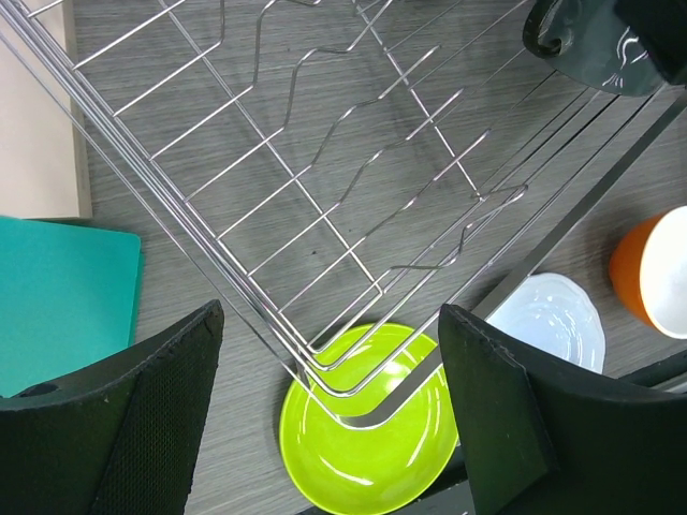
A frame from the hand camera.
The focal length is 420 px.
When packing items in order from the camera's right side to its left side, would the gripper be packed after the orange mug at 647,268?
Yes
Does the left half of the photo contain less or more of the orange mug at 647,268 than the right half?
Less
